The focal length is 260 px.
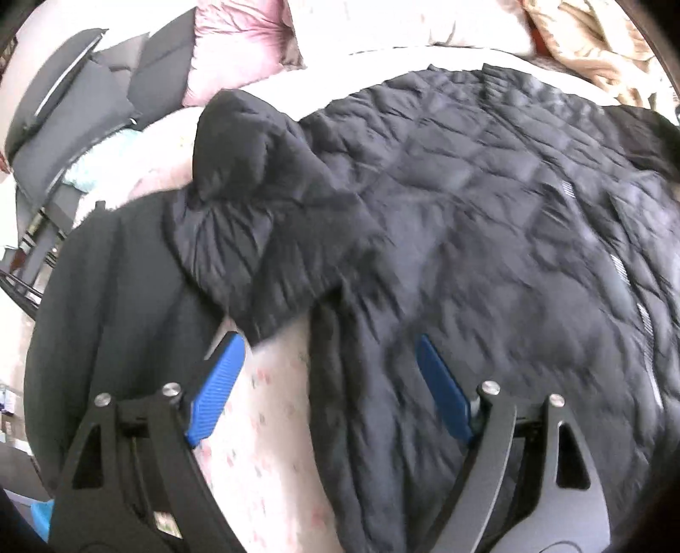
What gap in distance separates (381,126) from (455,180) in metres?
0.138

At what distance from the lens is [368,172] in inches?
9.85

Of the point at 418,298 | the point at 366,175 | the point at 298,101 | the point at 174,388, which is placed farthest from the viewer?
the point at 298,101

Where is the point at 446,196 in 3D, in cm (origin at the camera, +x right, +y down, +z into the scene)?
(10.4, -6.9, 21.5)

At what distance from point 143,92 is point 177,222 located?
3.122ft

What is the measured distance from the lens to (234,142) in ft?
0.582

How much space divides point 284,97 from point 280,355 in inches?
16.56

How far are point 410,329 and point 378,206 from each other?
0.370 ft

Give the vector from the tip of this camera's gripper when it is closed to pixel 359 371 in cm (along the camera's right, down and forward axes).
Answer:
(1.7, 2.7, 2.3)

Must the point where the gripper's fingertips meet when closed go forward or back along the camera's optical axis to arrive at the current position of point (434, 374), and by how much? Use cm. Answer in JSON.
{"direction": "back", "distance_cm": 4.4}

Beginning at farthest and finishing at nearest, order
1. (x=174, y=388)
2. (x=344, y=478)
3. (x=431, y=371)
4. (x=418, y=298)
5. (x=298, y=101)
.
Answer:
(x=298, y=101) → (x=418, y=298) → (x=344, y=478) → (x=431, y=371) → (x=174, y=388)

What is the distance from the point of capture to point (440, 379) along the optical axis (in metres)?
0.082

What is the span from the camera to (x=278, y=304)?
6.62 inches

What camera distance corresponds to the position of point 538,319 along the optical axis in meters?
0.129

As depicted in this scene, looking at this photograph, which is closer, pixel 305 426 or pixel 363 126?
pixel 305 426

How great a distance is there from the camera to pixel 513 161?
22.6 centimetres

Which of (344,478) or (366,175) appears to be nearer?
(344,478)

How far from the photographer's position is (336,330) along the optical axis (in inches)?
6.87

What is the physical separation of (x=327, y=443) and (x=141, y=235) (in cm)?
23.1

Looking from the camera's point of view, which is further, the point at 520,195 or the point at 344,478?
the point at 520,195

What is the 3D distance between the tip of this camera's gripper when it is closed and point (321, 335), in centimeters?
5.1

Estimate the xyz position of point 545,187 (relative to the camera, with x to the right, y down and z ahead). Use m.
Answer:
(0.232, -0.093, 0.203)

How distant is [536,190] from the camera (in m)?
0.203

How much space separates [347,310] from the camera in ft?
0.579

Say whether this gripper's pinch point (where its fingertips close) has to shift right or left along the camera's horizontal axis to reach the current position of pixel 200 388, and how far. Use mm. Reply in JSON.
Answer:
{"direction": "left", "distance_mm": 42}

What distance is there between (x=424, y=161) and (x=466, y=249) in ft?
0.396

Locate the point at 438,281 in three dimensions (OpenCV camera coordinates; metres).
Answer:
(0.073, 0.006, 0.171)
